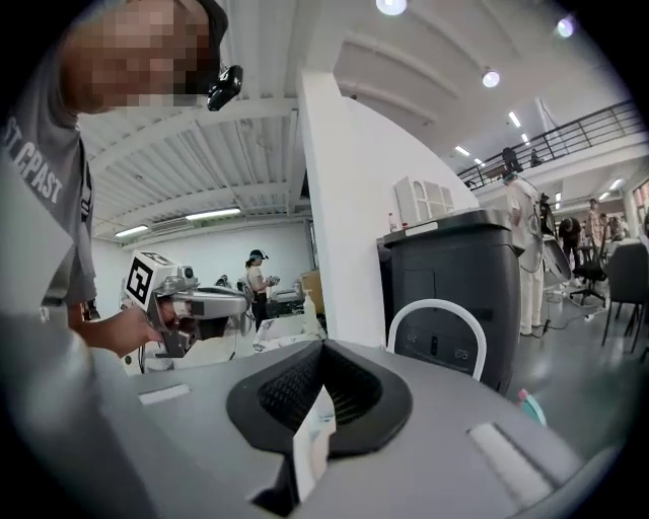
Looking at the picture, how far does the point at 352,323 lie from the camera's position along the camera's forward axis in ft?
2.15

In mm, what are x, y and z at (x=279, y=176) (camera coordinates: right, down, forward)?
(-819, -1577, 2516)

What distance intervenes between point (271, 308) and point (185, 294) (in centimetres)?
166.2

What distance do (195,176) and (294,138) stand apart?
1822mm

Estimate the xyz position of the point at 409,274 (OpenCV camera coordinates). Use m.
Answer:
(0.375, 0.047, 0.630)

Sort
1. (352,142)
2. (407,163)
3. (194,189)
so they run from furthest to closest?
(194,189), (407,163), (352,142)

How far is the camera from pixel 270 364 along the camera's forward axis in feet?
0.23

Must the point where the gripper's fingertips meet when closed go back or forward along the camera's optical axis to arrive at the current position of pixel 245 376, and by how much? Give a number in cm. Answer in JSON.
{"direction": "back", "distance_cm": 4.9}

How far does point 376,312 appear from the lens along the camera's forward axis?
0.69 m

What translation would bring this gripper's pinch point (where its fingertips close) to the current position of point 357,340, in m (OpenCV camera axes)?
(0.159, 0.301, 0.553)

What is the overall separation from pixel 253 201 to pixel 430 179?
3.45 m

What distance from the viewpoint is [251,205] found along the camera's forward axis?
125.74 inches

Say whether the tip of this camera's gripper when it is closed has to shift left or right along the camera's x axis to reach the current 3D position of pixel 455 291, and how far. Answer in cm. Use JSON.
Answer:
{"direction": "right", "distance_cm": 46.4}

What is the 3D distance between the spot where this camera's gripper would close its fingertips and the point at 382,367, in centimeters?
5.4

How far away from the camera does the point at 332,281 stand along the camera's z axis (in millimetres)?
649

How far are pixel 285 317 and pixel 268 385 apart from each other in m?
1.39

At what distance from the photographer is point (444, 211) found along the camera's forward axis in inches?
73.10

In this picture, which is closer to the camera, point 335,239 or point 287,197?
point 335,239

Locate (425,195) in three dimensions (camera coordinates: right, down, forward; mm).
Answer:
(1354, -920, 1746)

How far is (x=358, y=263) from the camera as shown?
673mm

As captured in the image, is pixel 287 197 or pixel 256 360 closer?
pixel 256 360

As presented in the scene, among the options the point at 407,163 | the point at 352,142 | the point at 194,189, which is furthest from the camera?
the point at 194,189

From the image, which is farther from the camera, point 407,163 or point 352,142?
point 407,163

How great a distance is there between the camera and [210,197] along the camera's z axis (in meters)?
2.40

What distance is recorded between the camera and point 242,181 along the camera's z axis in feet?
8.00

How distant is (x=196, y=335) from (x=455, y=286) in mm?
698

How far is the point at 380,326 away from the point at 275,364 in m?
0.73
